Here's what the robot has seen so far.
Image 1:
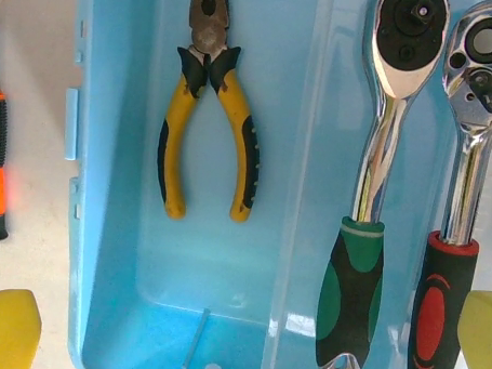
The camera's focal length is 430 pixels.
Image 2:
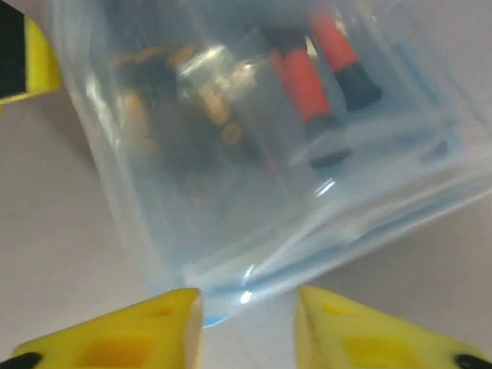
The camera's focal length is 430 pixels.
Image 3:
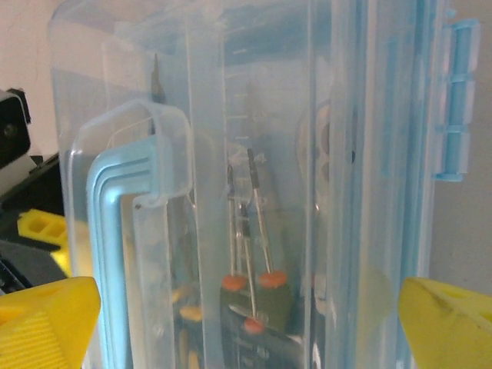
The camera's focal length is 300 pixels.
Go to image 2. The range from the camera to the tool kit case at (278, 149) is 27 centimeters.
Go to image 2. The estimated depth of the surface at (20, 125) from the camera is 32 centimeters.
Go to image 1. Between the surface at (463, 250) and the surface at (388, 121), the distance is 5 centimeters.
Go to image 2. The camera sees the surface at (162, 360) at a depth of 7 centimeters.
